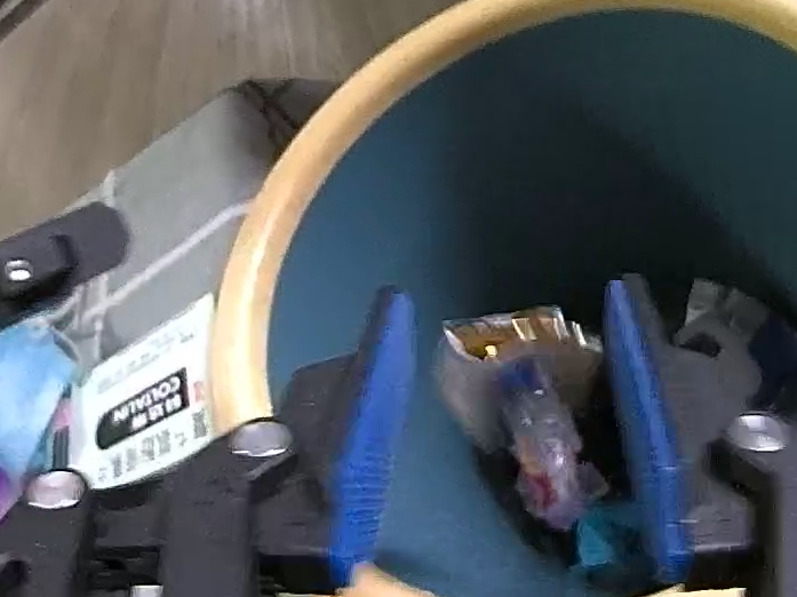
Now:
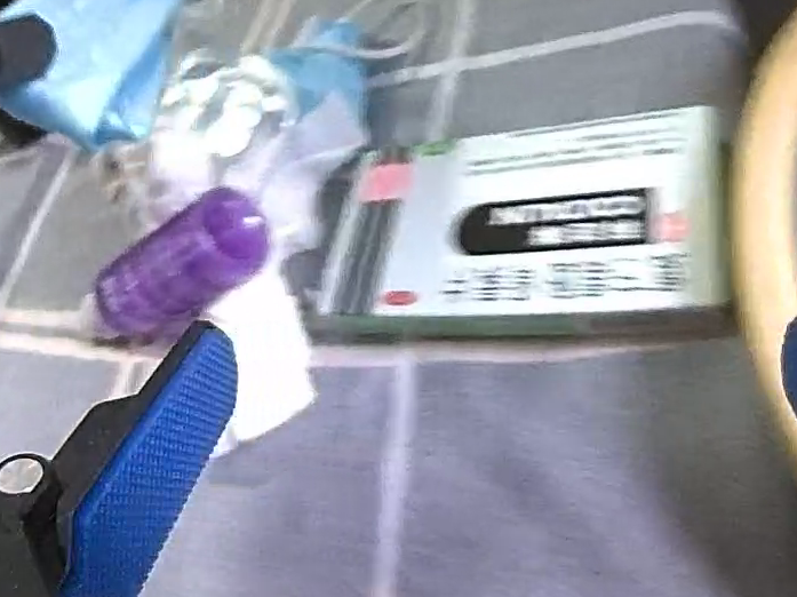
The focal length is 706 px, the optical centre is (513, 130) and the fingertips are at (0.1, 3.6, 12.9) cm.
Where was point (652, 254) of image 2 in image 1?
[190, 413]
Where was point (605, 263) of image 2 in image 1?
[169, 429]
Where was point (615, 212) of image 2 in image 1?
[170, 391]
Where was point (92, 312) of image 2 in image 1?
out of view
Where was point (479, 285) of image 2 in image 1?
[112, 468]
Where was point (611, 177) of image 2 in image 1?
[166, 367]
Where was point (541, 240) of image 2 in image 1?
[137, 426]
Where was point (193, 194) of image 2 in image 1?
out of view
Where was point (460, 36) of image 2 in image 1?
[103, 278]
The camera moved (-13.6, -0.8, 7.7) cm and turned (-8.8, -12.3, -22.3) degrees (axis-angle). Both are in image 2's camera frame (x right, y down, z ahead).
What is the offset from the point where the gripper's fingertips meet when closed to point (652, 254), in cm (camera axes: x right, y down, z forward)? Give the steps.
Match in image 1: (190, 413)
Lens distortion: too large to triangulate
Estimated depth ≈ 19.5 cm
Right of the camera = (x − centre x) × depth ÷ focal length = (652 − 513) × 19.5 ÷ 706 = 3.8 cm
Down from the camera = (y − centre y) × depth ÷ focal length = (254 − 130) × 19.5 ÷ 706 = 3.4 cm
Offset = (right, down, depth) − fingertips = (3.8, 3.4, 19.5) − (0.1, 3.6, 12.9) = (3.7, -0.2, 6.6) cm
Between the fingers? no
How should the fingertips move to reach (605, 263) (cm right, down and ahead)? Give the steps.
Match in image 1: (169, 429)
Lens distortion: too large to triangulate
Estimated depth ≈ 19.8 cm
Right of the camera = (x − centre x) × depth ÷ focal length = (605 − 513) × 19.8 ÷ 706 = 2.6 cm
Down from the camera = (y − centre y) × depth ÷ focal length = (263 − 130) × 19.8 ÷ 706 = 3.7 cm
Offset = (right, down, depth) − fingertips = (2.6, 3.7, 19.8) − (0.1, 3.6, 12.9) = (2.5, 0.1, 6.9) cm
Between the fingers? no
